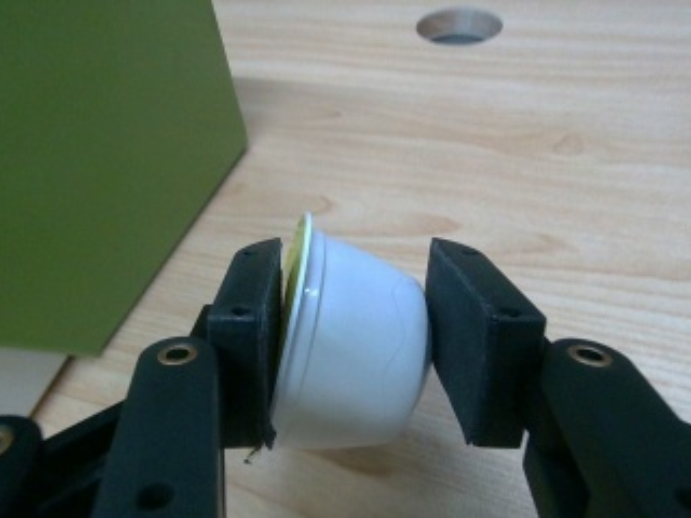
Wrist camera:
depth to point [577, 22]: 27.5 cm
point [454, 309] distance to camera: 8.6 cm
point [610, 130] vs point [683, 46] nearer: point [610, 130]
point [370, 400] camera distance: 8.3 cm
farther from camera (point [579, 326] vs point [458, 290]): point [579, 326]
